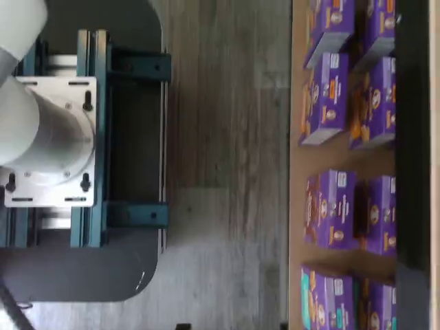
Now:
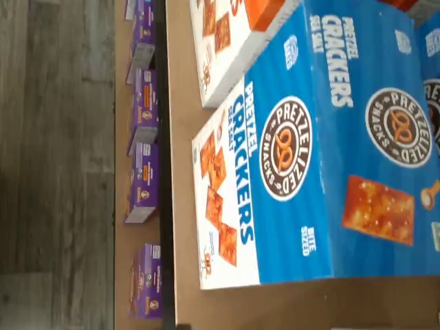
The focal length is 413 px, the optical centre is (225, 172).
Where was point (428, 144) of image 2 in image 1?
out of view
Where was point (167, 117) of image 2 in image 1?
[418, 12]
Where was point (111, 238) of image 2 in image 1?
[285, 158]
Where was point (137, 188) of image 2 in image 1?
[323, 107]
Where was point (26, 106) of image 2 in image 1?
[201, 17]
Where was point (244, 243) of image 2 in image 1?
out of view
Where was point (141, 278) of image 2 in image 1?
[323, 206]
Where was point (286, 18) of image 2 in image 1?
out of view
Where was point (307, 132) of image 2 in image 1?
out of view
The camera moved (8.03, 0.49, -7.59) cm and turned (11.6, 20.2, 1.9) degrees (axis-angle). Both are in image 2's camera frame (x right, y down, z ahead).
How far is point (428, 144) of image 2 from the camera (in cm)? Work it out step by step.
Same point in image 1: out of view, so can't triangulate
Depth by eye ≈ 20.7 cm
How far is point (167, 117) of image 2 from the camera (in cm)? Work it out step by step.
Same point in image 1: (418, 12)
Lens distortion: small
With the camera's turn undone = (418, 12) rotated by (-11.6, -20.2, -1.9) degrees = (251, 109)
Disparity in x = 251 - 167 = 84 px
Pixels from centre = 251 - 225 = 26 px
Depth = (focal length × move right - pixels from centre × move ahead) / disparity = (413 × 8.03 - 26 × (-7.59)) / 84 = (3316.39 - (-197.34)) / 84 = 3513.73 / 84 = 41.8 cm
